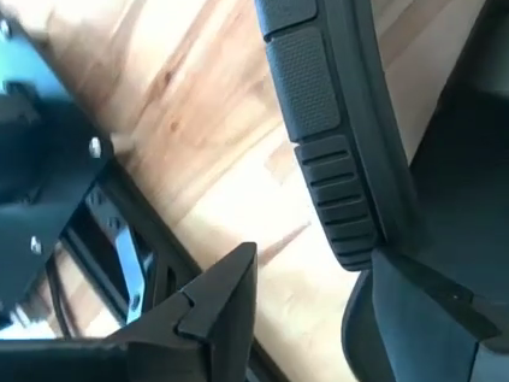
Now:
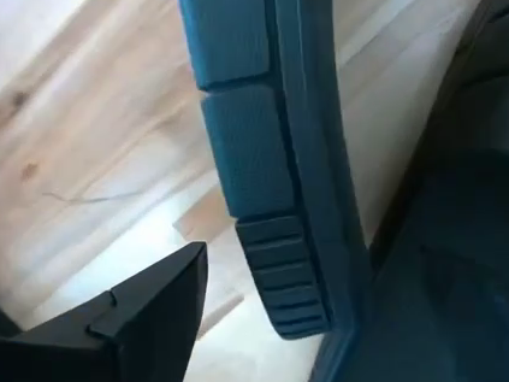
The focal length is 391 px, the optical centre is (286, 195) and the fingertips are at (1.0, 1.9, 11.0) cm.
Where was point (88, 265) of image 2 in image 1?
[208, 192]
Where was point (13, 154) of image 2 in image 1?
[165, 115]
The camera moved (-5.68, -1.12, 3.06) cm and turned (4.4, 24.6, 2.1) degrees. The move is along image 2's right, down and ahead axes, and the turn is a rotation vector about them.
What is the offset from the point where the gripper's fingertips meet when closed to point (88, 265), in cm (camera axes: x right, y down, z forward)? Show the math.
Same point in image 1: (208, 192)
Lens distortion: small
Without the rotation = (208, 192) rotated by (-4.4, -24.6, -2.1) degrees = (3, 232)
Disparity in x = 3 - 88 = -85 px
Pixels from centre = 3 - 286 = -283 px
Depth = (focal length · move right - pixels from centre · move ahead) / disparity = (391 · (-5.68) - (-283) · 3.06) / (-85) = (-2220.88 - (-865.98)) / (-85) = -1354.9 / (-85) = 15.9 cm
Right of the camera = (x - centre x) · depth / focal length = (88 - 286) · 15.9 / 391 = -8.1 cm
Down from the camera = (y - centre y) · depth / focal length = (265 - 195) · 15.9 / 391 = 2.8 cm
From the fingertips = (right, down, depth) - fingertips = (-8.1, 2.8, 15.9) - (1.0, 1.9, 11.0) = (-9.1, 0.9, 4.9) cm
Between the fingers? no
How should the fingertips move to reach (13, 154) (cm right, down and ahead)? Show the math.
Same point in image 1: (165, 115)
Lens distortion: small
Without the rotation = (165, 115) rotated by (-4.4, -24.6, -2.1) degrees = (-63, 138)
Disparity in x = -63 - 13 = -76 px
Pixels from centre = -63 - 286 = -349 px
Depth = (focal length · move right - pixels from centre · move ahead) / disparity = (391 · (-5.68) - (-349) · 3.06) / (-76) = (-2220.88 - (-1067.94)) / (-76) = -1152.94 / (-76) = 15.2 cm
Right of the camera ≈ -10.8 cm
Down from the camera ≈ -1.6 cm
From the fingertips = (right, down, depth) - fingertips = (-10.8, -1.6, 15.2) - (1.0, 1.9, 11.0) = (-11.8, -3.5, 4.2) cm
Between the fingers? no
